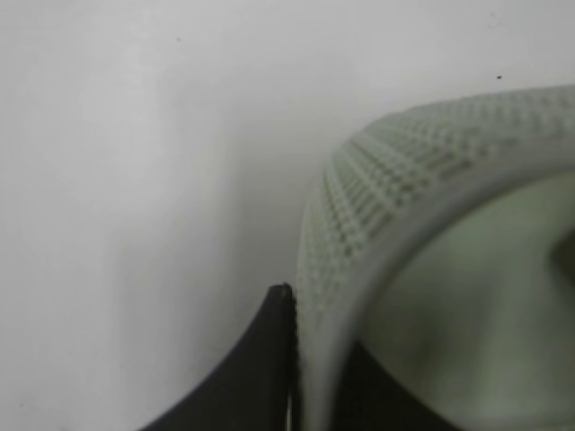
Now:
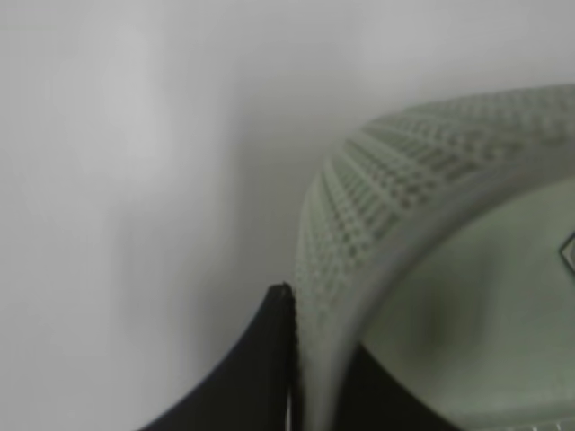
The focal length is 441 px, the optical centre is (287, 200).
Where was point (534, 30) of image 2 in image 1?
out of view
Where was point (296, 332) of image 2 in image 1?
on the gripper
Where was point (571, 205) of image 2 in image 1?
out of view
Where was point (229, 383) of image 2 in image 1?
on the gripper
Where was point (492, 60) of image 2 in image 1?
out of view
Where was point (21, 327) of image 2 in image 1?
out of view
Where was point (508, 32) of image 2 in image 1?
out of view
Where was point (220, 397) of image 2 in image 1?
on the gripper
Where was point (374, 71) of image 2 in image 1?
out of view
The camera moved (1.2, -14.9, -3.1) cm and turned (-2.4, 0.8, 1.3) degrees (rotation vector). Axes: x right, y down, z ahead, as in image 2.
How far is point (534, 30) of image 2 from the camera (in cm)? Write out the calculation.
Same point in image 1: out of view, so can't triangulate
Depth ≈ 17.1 cm
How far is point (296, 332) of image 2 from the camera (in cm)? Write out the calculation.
Same point in image 1: it moves with the camera, so can't triangulate
Depth ≈ 10.3 cm
